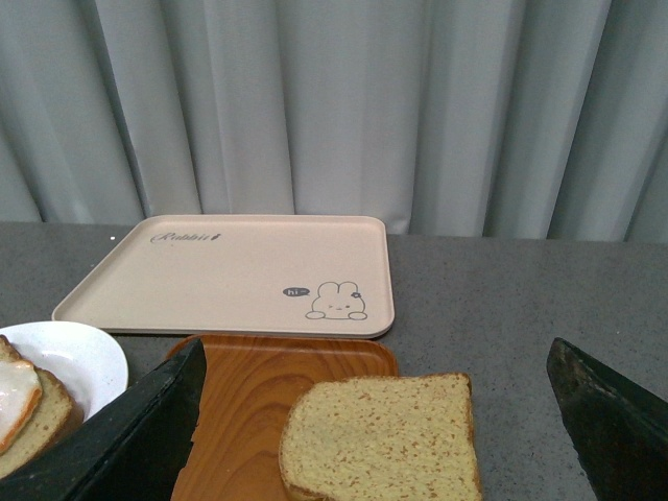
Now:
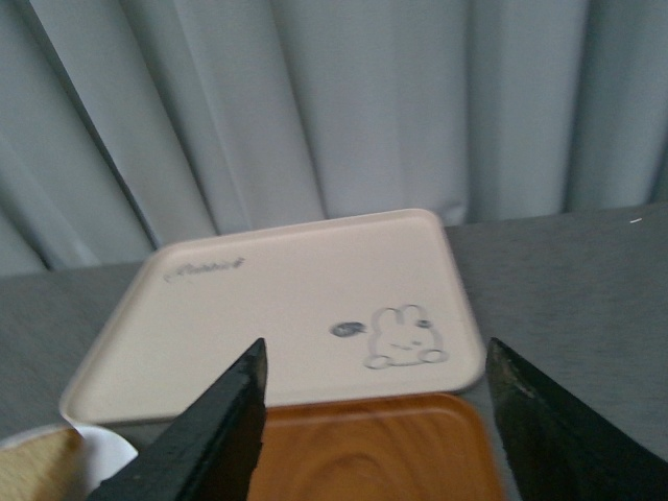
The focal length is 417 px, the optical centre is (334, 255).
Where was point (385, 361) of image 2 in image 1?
[320, 315]
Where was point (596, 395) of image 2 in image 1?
[470, 351]
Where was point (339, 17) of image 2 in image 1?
[328, 56]
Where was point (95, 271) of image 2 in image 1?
[88, 228]
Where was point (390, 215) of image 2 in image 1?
[347, 218]
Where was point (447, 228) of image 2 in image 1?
[390, 235]
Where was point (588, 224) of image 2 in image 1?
[498, 247]
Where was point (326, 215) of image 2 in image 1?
[295, 209]
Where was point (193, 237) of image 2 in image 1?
[180, 212]
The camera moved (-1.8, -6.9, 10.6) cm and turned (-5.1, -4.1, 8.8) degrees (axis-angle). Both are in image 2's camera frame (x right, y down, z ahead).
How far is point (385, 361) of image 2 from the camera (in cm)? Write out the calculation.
Match in image 1: (320, 315)
Lens distortion: small
Without the rotation = (320, 315) rotated by (5.1, 4.1, -8.8) degrees = (356, 277)
Disparity in y = 277 - 361 = -84 px
Pixels from centre = 277 - 255 = 22 px
Depth = (focal length × move down - pixels from centre × move ahead) / disparity = (417 × (-6.9) - 22 × 10.6) / (-84) = (-2877.3 - 233.2) / (-84) = -3110.5 / (-84) = 37.0 cm
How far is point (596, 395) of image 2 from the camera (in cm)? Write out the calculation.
Match in image 1: (470, 351)
Lens distortion: small
Without the rotation = (470, 351) rotated by (5.1, 4.1, -8.8) degrees = (512, 290)
Disparity in y = 290 - 395 = -105 px
Pixels from centre = 290 - 255 = 35 px
Depth = (focal length × move down - pixels from centre × move ahead) / disparity = (417 × (-6.9) - 35 × 10.6) / (-105) = (-2877.3 - 371) / (-105) = -3248.3 / (-105) = 30.9 cm
